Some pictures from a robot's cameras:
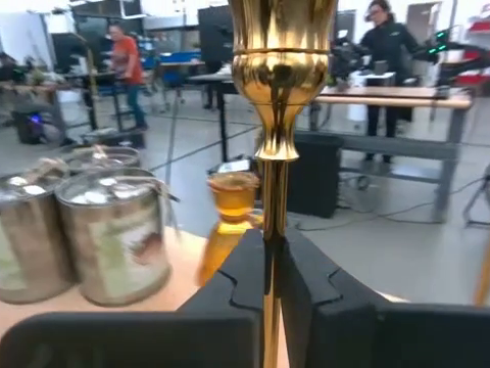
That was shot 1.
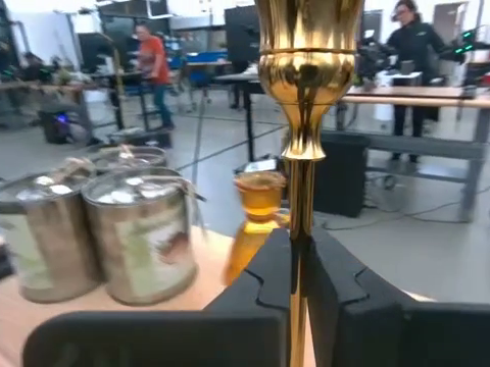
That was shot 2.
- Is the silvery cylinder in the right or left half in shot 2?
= left
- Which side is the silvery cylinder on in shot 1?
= left
